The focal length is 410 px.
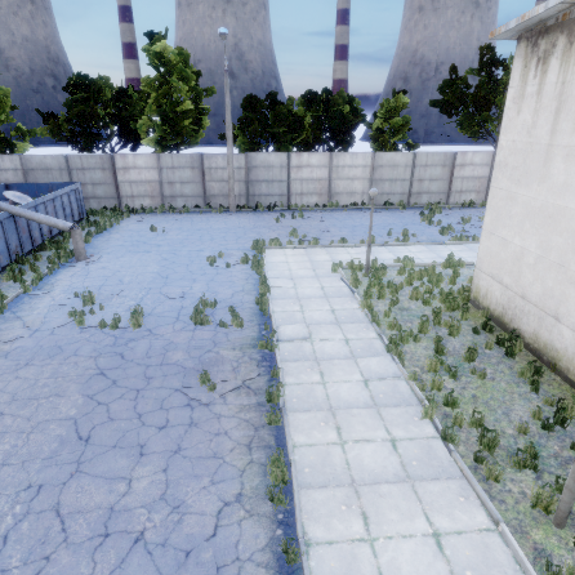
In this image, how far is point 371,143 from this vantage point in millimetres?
32318

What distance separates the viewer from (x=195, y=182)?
28.0 meters

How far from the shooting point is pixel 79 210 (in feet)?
80.1

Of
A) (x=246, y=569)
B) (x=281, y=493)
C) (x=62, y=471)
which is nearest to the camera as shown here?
(x=246, y=569)

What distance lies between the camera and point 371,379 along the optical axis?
1010 centimetres

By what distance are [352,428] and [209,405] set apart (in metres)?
3.14

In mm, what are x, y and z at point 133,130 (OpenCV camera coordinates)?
(-11739, -11932, 31145)

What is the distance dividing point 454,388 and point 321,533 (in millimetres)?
5022

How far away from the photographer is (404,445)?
809 centimetres

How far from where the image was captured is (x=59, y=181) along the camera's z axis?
2701 centimetres

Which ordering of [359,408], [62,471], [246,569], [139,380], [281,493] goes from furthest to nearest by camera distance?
[139,380] → [359,408] → [62,471] → [281,493] → [246,569]

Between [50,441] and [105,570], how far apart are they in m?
3.24

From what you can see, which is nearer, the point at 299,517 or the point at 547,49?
the point at 299,517

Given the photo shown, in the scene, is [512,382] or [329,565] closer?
[329,565]

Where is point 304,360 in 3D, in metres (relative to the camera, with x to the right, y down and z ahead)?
(0.45, 1.91, 10.87)

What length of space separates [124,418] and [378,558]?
5610mm

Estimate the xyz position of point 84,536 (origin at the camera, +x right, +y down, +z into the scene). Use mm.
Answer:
(-3094, 3797, 6257)

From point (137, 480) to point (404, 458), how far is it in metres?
4.86

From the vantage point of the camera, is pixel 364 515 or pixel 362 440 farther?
pixel 362 440

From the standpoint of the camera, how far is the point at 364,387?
32.2 ft

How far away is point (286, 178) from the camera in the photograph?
2849cm

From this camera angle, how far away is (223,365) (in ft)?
34.8

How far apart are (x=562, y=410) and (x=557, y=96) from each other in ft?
24.0
